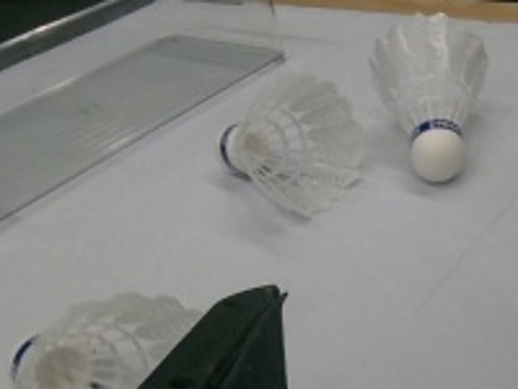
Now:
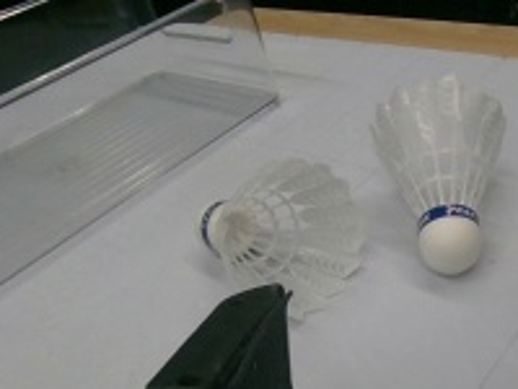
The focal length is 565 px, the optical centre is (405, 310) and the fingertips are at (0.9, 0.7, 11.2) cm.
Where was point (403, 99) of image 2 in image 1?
[399, 33]
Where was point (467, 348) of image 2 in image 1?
[450, 234]
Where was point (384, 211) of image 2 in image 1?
[382, 138]
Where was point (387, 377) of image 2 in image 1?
[382, 255]
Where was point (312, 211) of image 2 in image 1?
[318, 130]
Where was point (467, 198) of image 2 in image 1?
[452, 115]
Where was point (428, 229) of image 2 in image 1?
[419, 141]
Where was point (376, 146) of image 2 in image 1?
[375, 79]
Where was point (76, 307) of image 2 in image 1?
[106, 215]
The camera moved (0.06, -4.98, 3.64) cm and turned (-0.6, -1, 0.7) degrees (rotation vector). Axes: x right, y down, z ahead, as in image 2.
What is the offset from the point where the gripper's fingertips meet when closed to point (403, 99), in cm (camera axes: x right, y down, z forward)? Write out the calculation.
In image 1: (399, 33)
Lens distortion: small
Without the rotation = (399, 33) rotated by (0.6, 1, -0.7) degrees = (405, 26)
Shift in y = 26 - 99 = -73 px
Pixels from centre = 26 - 310 = -284 px
Depth = (focal length * move down - pixels from centre * move ahead) / shift = (565 * (-4.98) - (-284) * 3.64) / (-73) = (-2813.7 - (-1033.76)) / (-73) = -1779.94 / (-73) = 24.4 cm
Right of the camera = (x - centre x) * depth / focal length = (403 - 405) * 24.4 / 565 = -0.1 cm
Down from the camera = (y - centre y) * depth / focal length = (99 - 310) * 24.4 / 565 = -9.1 cm
Offset = (right, down, depth) - fingertips = (-0.1, -9.1, 24.4) - (0.9, 0.7, 11.2) = (-1.0, -9.8, 13.2) cm
Would closing now pinch that exact spot? no
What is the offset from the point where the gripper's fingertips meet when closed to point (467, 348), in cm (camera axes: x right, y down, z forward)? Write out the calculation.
In image 1: (450, 234)
Lens distortion: small
Without the rotation = (450, 234) rotated by (0.6, 1, -0.7) degrees = (459, 227)
Shift in y = 227 - 348 = -121 px
Pixels from centre = 227 - 310 = -83 px
Depth = (focal length * move down - pixels from centre * move ahead) / shift = (565 * (-4.98) - (-83) * 3.64) / (-121) = (-2813.7 - (-302.12)) / (-121) = -2511.58 / (-121) = 20.8 cm
Right of the camera = (x - centre x) * depth / focal length = (467 - 405) * 20.8 / 565 = 2.3 cm
Down from the camera = (y - centre y) * depth / focal length = (348 - 310) * 20.8 / 565 = 1.4 cm
Offset = (right, down, depth) - fingertips = (2.3, 1.4, 20.8) - (0.9, 0.7, 11.2) = (1.4, 0.7, 9.6) cm
Would closing now pinch that exact spot? no
